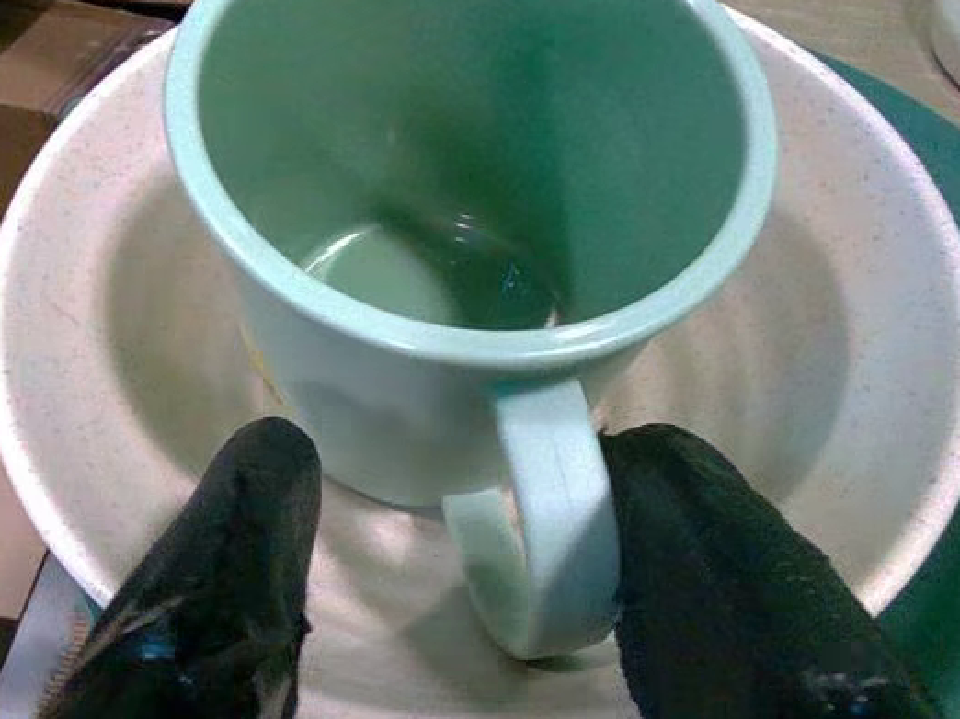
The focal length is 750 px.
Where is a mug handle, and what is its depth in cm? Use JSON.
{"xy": [545, 517], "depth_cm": 8.5}
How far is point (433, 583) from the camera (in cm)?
13.3
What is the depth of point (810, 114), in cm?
13.6
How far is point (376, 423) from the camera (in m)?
0.11
